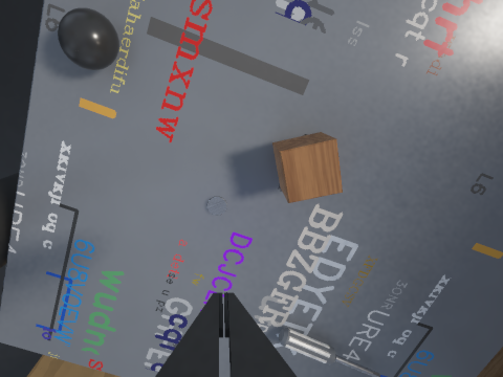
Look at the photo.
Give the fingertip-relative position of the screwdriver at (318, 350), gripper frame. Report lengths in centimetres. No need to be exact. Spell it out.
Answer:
ten centimetres to the right, fifteen centimetres down, ten centimetres forward
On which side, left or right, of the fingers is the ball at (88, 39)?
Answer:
left
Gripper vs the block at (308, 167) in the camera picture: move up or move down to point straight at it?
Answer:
up
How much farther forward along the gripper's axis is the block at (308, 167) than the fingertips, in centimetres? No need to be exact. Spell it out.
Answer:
eight centimetres
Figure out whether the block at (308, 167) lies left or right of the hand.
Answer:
right
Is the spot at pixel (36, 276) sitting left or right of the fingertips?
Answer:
left
